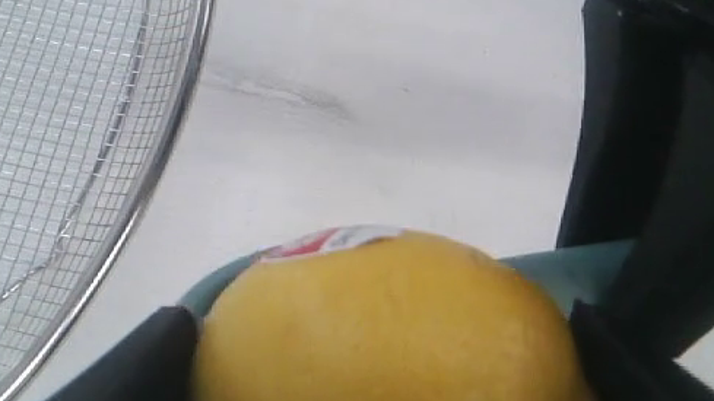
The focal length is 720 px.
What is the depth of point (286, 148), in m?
0.299
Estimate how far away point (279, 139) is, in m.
0.300
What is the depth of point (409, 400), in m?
0.085
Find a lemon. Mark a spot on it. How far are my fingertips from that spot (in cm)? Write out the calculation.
Where the fingertips would meet: pixel (382, 357), depth ≈ 12.0 cm
Lemon: pixel (397, 395), depth ≈ 8.4 cm
Ahead = object depth − fingertip depth = 8.4 − 12.0 = -3.6 cm
Right of the fingertips ≈ 0.1 cm
Down from the fingertips ≈ -0.5 cm
Total distance = √(ahead² + right² + down²) = √((-3.6)² + 0.1² + (-0.5)²) = 3.6 cm
